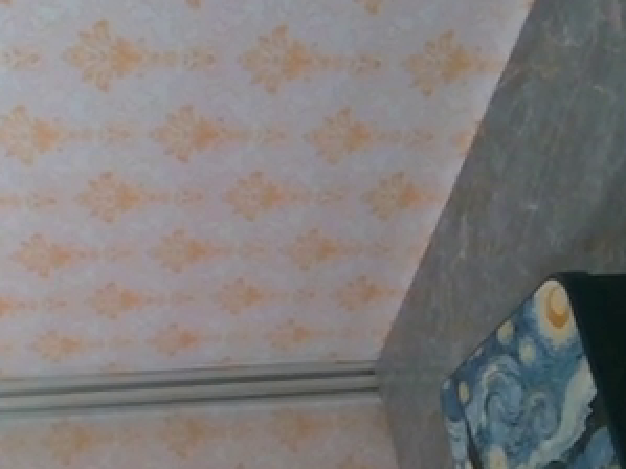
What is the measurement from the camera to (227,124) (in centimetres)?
64.7

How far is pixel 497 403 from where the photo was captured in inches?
18.11

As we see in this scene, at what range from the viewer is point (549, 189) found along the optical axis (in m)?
0.553

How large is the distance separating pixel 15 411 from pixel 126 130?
393 mm

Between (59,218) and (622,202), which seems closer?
(622,202)

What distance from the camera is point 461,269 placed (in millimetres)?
689

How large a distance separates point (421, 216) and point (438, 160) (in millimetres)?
71

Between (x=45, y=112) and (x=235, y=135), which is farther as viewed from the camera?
(x=235, y=135)

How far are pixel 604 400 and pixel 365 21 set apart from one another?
1.099 feet

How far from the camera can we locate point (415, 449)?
0.794m

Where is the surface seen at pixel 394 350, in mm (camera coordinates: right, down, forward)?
(83, 120, 846)

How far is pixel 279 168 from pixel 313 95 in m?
0.079

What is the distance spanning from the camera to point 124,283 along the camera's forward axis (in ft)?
2.537

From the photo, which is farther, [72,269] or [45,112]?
[72,269]

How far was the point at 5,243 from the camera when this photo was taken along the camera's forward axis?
2.313 ft

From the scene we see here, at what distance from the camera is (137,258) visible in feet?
2.461

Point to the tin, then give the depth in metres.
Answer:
(553, 438), 0.404 metres

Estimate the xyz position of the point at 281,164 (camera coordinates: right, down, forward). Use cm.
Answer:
(-2.7, -5.7, 69.1)
